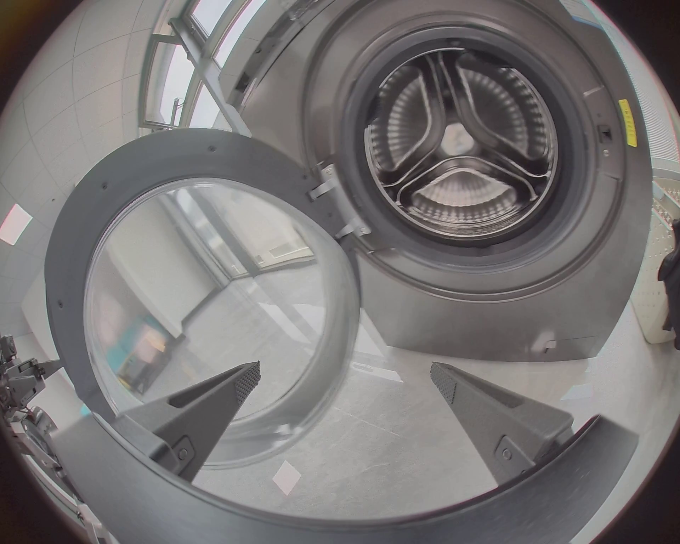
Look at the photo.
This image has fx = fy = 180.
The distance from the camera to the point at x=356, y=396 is 482 millimeters.
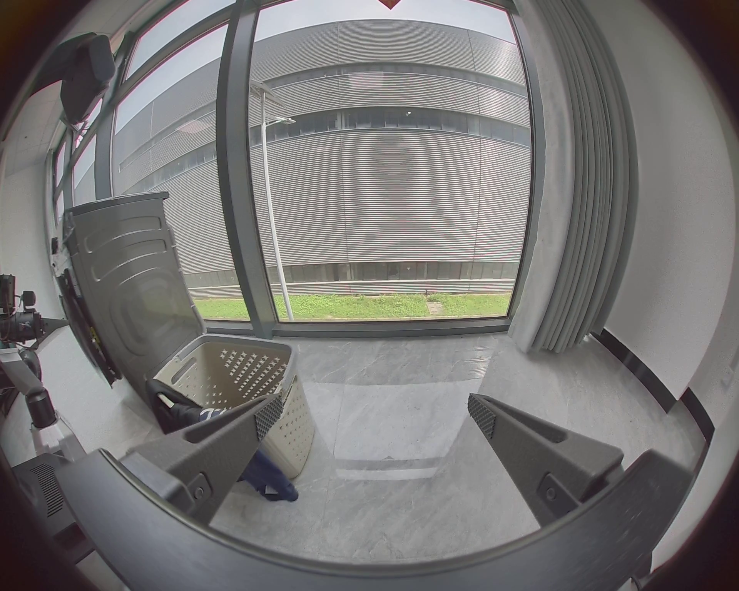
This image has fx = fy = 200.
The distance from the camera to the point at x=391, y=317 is 1139 millimeters.
